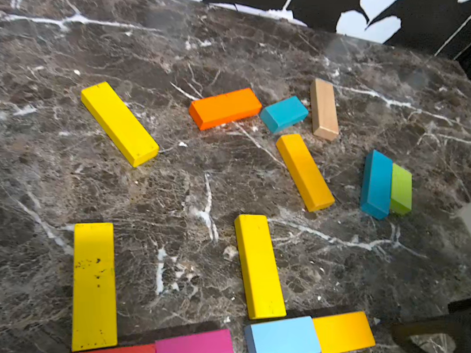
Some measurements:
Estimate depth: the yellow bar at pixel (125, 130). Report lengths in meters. 0.291 meters
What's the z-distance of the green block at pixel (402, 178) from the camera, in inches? 15.2 inches
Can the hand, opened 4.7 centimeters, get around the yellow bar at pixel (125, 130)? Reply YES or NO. YES
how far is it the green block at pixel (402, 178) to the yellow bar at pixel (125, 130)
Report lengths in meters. 0.352 meters
